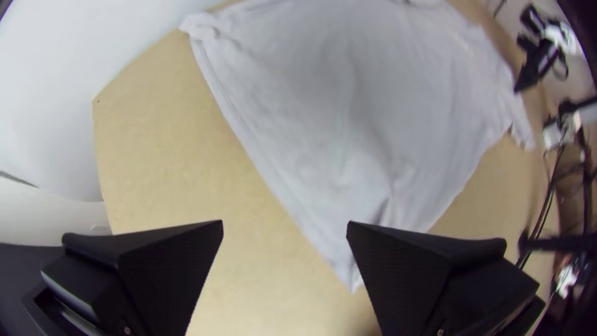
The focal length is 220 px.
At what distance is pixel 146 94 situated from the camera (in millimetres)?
305

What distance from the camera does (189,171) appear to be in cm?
26.6

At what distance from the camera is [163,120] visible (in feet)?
0.944

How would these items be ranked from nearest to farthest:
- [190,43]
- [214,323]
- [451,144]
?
[214,323] < [451,144] < [190,43]

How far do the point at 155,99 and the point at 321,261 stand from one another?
349mm

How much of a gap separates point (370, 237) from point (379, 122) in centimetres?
21.7

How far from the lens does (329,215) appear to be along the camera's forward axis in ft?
0.787

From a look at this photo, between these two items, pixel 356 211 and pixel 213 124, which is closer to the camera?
pixel 356 211

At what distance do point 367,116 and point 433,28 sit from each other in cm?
31.0

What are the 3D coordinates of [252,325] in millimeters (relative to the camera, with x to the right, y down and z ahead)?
(-41, 193, 215)

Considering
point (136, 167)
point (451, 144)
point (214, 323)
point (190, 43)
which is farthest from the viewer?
point (190, 43)

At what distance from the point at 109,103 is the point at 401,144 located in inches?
20.67

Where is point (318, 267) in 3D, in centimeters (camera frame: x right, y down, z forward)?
(3.8, 11.2, 22.8)

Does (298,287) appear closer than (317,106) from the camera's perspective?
Yes

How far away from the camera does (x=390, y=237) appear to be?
0.069 metres

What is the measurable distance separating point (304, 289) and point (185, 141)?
0.248 m

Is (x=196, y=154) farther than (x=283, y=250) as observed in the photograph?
Yes

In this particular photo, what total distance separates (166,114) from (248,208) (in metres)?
0.197

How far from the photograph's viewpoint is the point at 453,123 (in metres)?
0.251

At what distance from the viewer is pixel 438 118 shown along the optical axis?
0.254m

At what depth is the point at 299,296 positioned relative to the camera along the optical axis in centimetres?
22.1

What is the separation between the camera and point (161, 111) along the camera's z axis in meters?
0.292

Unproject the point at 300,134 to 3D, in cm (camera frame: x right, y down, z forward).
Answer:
(1.9, -4.5, 26.3)
